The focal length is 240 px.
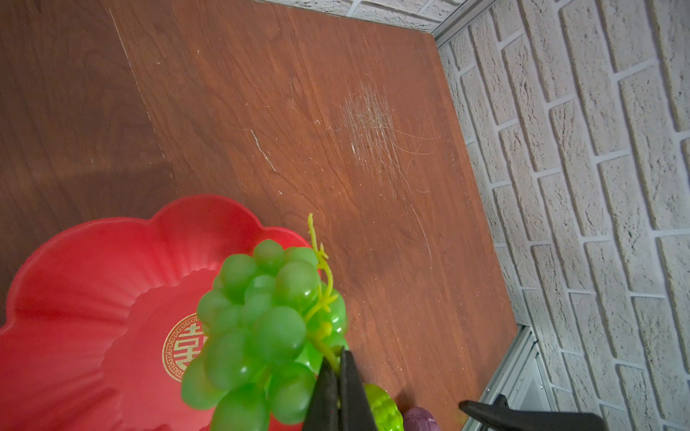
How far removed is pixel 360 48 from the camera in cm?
41.7

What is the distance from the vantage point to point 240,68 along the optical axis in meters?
0.29

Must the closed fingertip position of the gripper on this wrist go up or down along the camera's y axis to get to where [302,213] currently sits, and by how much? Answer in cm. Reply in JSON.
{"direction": "up", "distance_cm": 6.1}

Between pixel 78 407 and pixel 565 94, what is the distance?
778 mm

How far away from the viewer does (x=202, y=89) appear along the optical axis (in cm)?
26.6

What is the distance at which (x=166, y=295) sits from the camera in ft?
0.74

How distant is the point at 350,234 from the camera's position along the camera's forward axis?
1.171 ft

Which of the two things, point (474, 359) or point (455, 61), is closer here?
point (474, 359)

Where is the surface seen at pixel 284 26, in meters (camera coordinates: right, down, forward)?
(-0.078, -0.253, 0.335)

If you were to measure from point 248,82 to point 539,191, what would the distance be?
62.4 centimetres

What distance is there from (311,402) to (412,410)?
0.37 meters

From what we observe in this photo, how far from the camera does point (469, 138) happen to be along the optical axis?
632mm

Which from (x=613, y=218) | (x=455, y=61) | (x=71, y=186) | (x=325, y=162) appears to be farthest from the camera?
(x=455, y=61)

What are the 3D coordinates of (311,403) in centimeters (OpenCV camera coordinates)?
(-0.8, 4.8, 6.8)

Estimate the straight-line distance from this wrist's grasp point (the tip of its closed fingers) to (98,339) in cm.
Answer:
20.9

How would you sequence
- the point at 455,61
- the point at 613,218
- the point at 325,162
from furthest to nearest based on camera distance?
the point at 455,61 → the point at 613,218 → the point at 325,162

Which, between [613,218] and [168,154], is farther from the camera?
[613,218]

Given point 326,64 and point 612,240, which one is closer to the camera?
point 326,64

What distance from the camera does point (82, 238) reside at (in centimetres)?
17.1

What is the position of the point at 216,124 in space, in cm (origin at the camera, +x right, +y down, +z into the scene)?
(-13.8, -10.1, 27.0)

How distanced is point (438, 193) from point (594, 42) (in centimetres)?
34.6

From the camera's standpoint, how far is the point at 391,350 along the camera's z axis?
0.38m

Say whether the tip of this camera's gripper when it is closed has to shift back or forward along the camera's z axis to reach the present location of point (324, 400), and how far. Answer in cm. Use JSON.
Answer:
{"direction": "back", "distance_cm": 2.5}

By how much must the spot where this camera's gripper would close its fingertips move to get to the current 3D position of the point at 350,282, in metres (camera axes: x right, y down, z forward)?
(0.016, 0.030, 0.254)

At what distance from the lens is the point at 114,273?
7.82 inches

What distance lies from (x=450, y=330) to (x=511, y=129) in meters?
0.44

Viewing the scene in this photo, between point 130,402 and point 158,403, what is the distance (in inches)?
0.80
